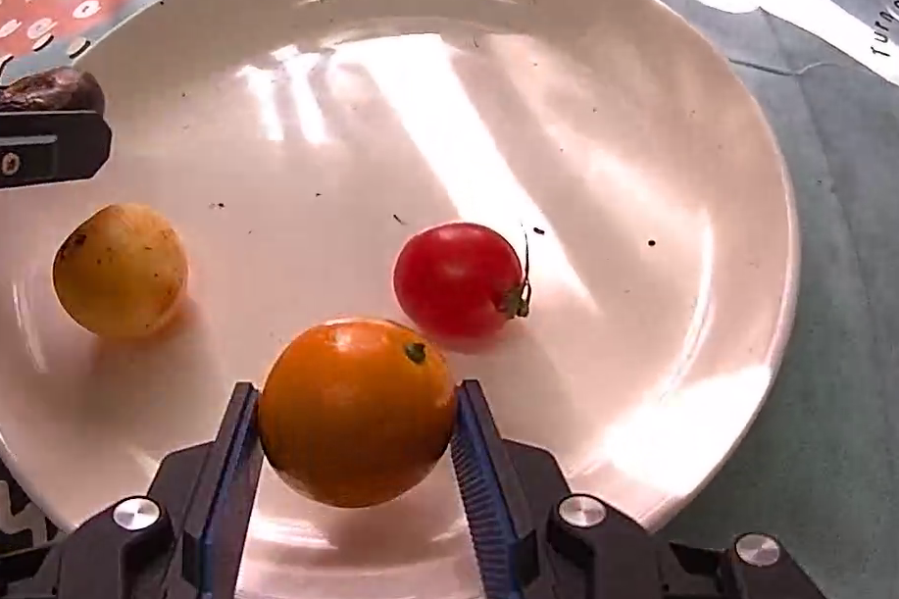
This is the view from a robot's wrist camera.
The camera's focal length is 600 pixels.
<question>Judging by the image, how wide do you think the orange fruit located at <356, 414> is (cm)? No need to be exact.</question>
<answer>4 centimetres.</answer>
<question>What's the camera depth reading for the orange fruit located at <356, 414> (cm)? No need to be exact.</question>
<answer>10 centimetres.</answer>
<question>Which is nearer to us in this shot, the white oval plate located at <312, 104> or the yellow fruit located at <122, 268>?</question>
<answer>The yellow fruit.</answer>
